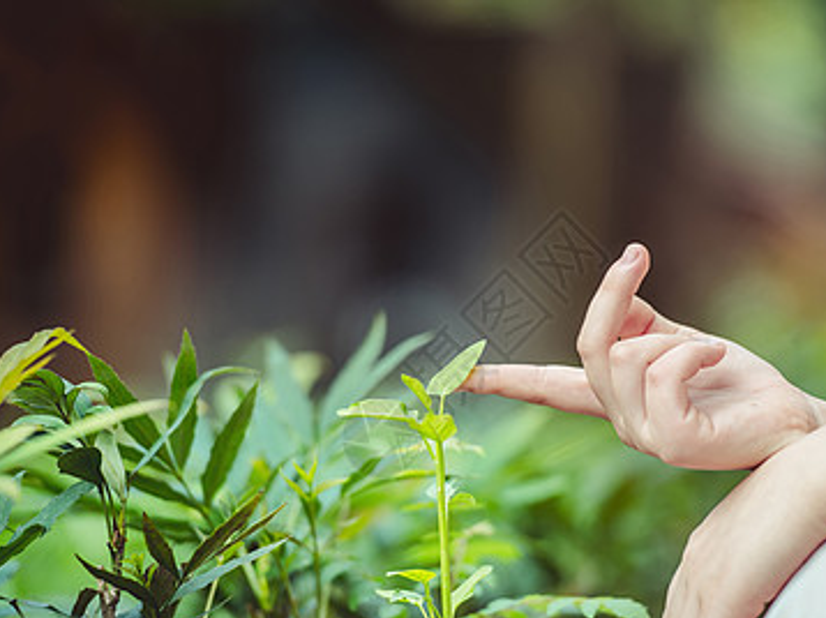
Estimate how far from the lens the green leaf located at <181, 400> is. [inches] Approx. 30.9 in
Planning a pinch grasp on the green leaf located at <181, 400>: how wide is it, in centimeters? Approx. 1.2 cm
